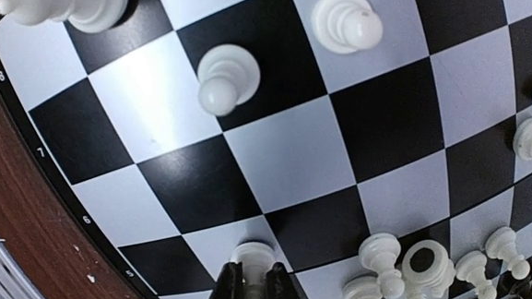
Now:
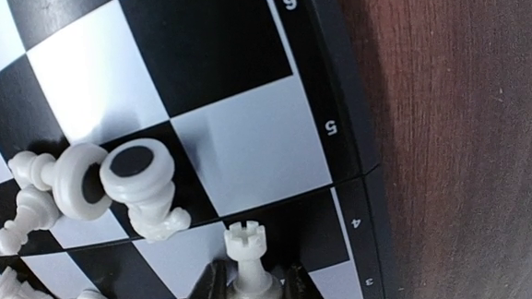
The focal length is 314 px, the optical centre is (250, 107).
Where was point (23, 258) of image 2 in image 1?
[452, 219]
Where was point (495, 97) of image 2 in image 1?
out of view
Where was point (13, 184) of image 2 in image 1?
[510, 121]
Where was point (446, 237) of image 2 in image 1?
out of view
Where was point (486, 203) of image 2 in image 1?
out of view
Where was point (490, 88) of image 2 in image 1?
out of view
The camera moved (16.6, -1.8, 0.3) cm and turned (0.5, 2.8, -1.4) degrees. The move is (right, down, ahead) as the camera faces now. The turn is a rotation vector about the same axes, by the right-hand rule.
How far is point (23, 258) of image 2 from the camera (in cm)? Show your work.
Same point in image 1: (452, 219)
Lens distortion: too large to triangulate
Estimated depth ~ 9.7 cm
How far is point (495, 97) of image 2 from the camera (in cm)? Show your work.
Same point in image 1: out of view, so can't triangulate
Estimated depth ~ 8.8 cm
